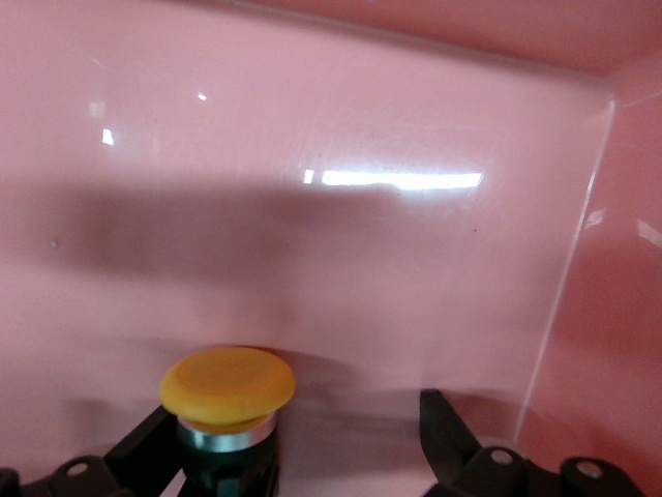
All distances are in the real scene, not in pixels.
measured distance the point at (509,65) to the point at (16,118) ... 15.5 centimeters
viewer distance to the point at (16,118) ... 12.8 centimeters
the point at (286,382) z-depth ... 12.4 centimeters
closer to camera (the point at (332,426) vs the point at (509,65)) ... the point at (509,65)
